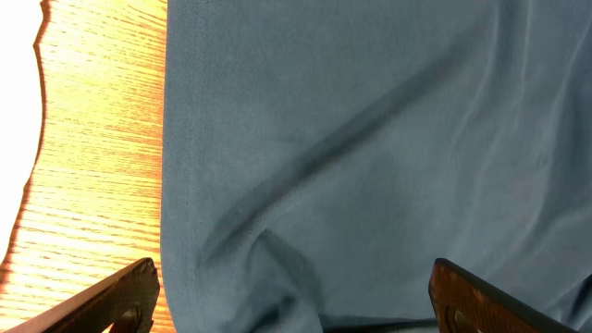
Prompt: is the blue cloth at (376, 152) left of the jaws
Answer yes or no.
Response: No.

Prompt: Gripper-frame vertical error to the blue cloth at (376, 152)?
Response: Down: 2.0 cm.

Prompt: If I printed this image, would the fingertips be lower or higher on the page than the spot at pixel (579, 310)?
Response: Higher.

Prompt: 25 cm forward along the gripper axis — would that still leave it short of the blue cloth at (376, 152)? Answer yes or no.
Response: No.

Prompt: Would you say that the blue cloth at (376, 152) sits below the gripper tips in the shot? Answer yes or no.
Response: No.

